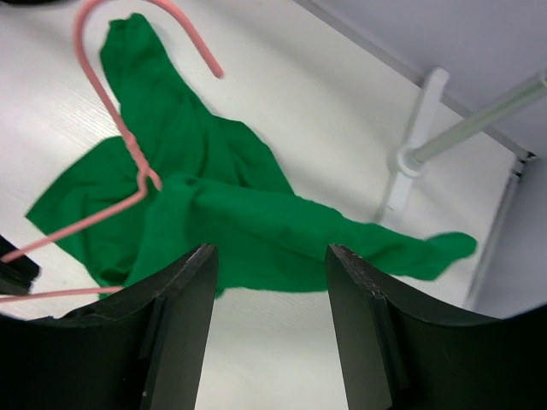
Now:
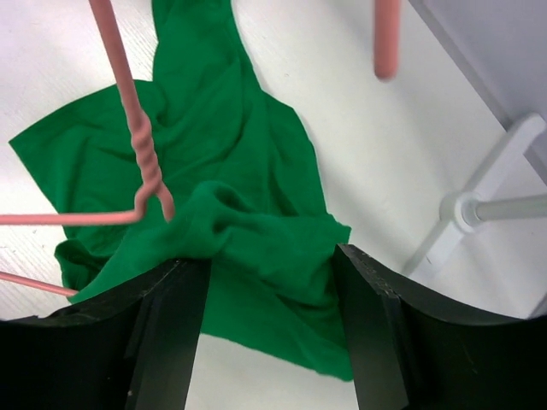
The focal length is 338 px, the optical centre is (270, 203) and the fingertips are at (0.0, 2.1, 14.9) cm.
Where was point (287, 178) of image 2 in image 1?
[254, 177]
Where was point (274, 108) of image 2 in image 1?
[227, 126]
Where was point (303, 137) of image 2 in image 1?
[258, 142]
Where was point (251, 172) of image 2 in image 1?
[224, 181]
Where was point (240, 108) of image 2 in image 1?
[200, 134]
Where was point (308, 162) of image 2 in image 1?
[267, 160]
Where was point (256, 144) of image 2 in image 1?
[221, 158]
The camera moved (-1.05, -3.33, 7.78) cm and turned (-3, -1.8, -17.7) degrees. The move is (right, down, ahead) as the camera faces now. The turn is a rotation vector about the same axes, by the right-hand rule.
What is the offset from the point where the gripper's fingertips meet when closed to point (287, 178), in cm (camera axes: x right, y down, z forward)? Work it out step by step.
Match in image 1: (254, 177)
Lens distortion: small
With the camera's turn undone = (254, 177) rotated by (3, 1.8, 17.7) degrees = (276, 157)
Parallax in y = 157 − 178 = -21 px
Pixels from centre = 157 − 203 = -46 px
Depth = (focal length × move down − pixels from centre × move ahead) ÷ parallax = (338 × (-3.33) − (-46) × 7.78) ÷ (-21) = (-1125.54 − (-357.88)) ÷ (-21) = -767.66 ÷ (-21) = 36.6 cm
Right of the camera = (x − centre x) × depth ÷ focal length = (287 − 270) × 36.6 ÷ 338 = 1.8 cm
Down from the camera = (y − centre y) × depth ÷ focal length = (178 − 203) × 36.6 ÷ 338 = -2.7 cm
Offset = (right, down, depth) − fingertips = (1.8, -2.7, 36.6) − (0.0, 2.1, 14.9) = (1.8, -4.8, 21.7) cm
Between the fingers? no
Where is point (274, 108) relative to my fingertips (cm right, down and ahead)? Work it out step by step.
Match in image 1: (227, 126)
Lens distortion: small
With the camera's turn undone = (227, 126) rotated by (3, 1.8, 17.7) degrees = (265, 100)
Parallax in x = 265 − 274 = -9 px, too small to triangulate
Depth ≈ 37.8 cm
Right of the camera = (x − centre x) × depth ÷ focal length = (274 − 270) × 37.8 ÷ 338 = 0.4 cm
Down from the camera = (y − centre y) × depth ÷ focal length = (108 − 203) × 37.8 ÷ 338 = -10.6 cm
Offset = (right, down, depth) − fingertips = (0.4, -10.6, 37.8) − (0.0, 2.1, 14.9) = (0.4, -12.7, 22.9) cm
Between the fingers? no
